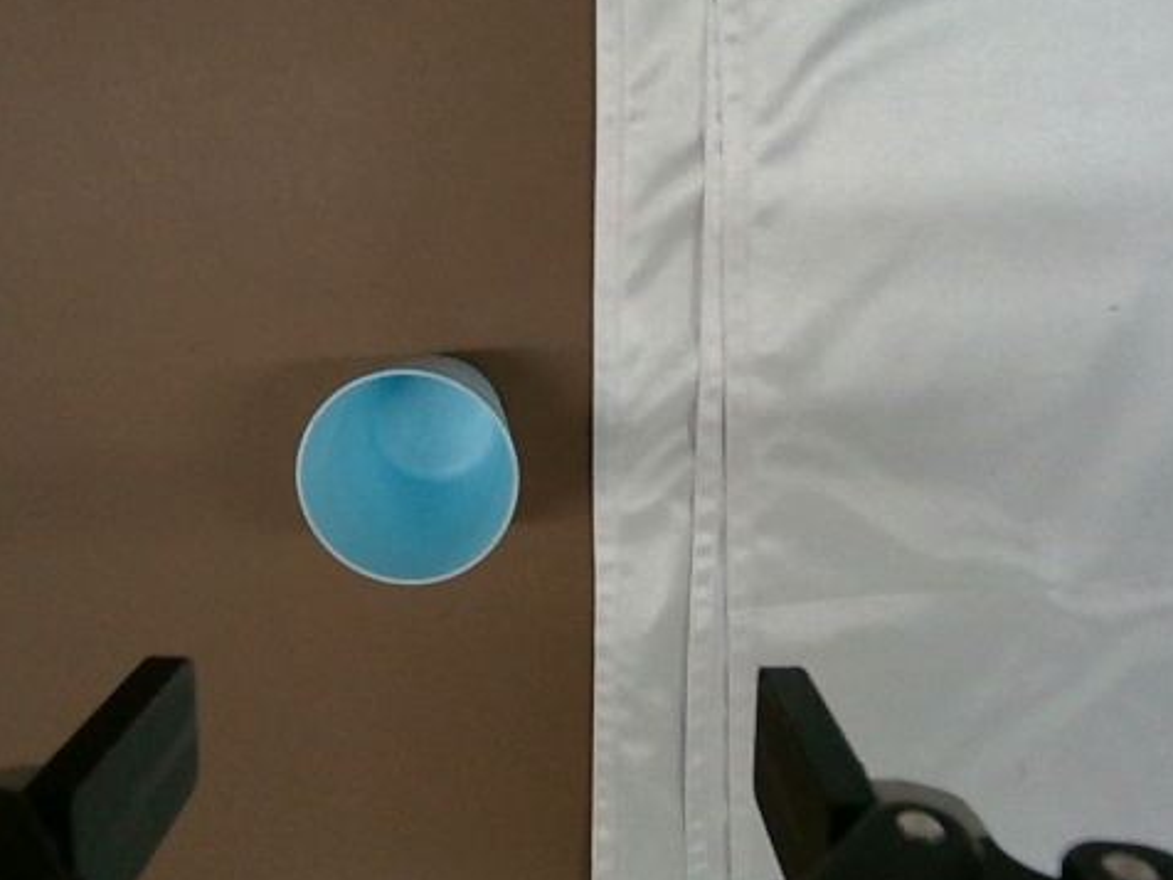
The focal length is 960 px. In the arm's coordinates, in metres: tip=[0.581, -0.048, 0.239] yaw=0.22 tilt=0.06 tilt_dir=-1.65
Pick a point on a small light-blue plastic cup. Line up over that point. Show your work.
Small light-blue plastic cup: pixel (407, 472)
Going straight down, the gripper lands at: (523, 411)
Offset right in the picture: about -0.051 m
Offset up in the picture: about -0.026 m
Picture right, in the arm's axes = (cos(yaw), sin(yaw)) = (cos(0.22), sin(0.22)) = (0.976, 0.218)
Picture up, in the arm's axes = (-sin(yaw), cos(yaw)) = (-0.218, 0.976)
Move = offset right * picture right + offset up * picture up = -0.051 * (0.976, 0.218) + (-0.026) * (-0.218, 0.976) = (-0.044, -0.036) m
New position = tip + move = (0.581, -0.048) + (-0.044, -0.036) = (0.537, -0.084) m
Length of the move = sqrt((-0.044)^2 + (-0.036)^2) = 0.057 m
Lined up to begin with (within 0.02 m)? 0.057 >= 0.02, so no
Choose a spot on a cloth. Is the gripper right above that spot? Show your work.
Cloth: pixel (959, 40)
Going straight down, the gripper lands at: (523, 411)
Offset right in the picture: about 0.176 m
Offset up in the picture: about 0.147 m
Picture right, in the arm's axes = (cos(yaw), sin(yaw)) = (cos(0.22), sin(0.22)) = (0.976, 0.218)
Picture up, in the arm's axes = (-sin(yaw), cos(yaw)) = (-0.218, 0.976)
Move = offset right * picture right + offset up * picture up = 0.176 * (0.976, 0.218) + 0.147 * (-0.218, 0.976) = (0.140, 0.182) m
New position = tip + move = (0.581, -0.048) + (0.140, 0.182) = (0.721, 0.134) m
Length of the move = sqrt(0.140^2 + 0.182^2) = 0.230 m
Lined up (within 0.02 m)? 0.230 >= 0.02, so no
